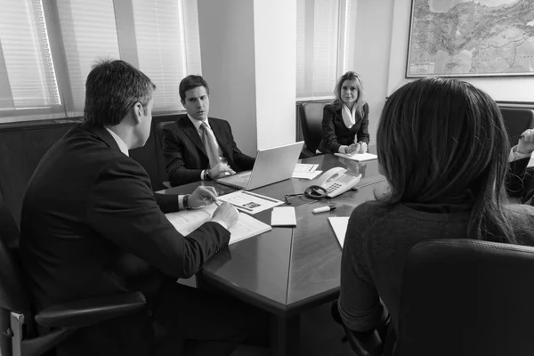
> Camera-to-laptop computer @ (267, 167) range? I need it in metres.
1.97 metres
> Please report the distance between the lens and the notepad @ (359, 157). I need it in metres.
2.63 metres
> Depth ordering question: the spot at pixel (213, 61) in front of the spot at pixel (279, 275) relative to the camera?
no
> Is the spot at pixel (401, 115) more remote from the camera than the spot at pixel (505, 42)?
no
> Please give distance of the laptop computer @ (267, 167) from the notepad @ (359, 157). I need it in metres.
0.88 metres
